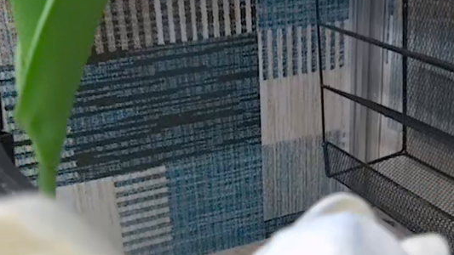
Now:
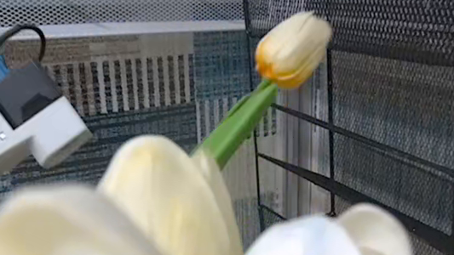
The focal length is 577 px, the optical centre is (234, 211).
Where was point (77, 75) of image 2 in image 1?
[132, 3]
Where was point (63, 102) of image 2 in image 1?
moved
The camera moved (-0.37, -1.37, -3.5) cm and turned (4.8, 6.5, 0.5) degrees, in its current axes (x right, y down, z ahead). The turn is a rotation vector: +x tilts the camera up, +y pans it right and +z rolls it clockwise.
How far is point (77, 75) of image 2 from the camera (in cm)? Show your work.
Match in image 1: (132, 3)
Lens distortion: small, but non-square pixels can throw off triangulation
Estimated depth: about 70.3 cm
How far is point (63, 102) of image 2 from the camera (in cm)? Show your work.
Match in image 1: it moved, so can't triangulate
Estimated depth: about 30.2 cm
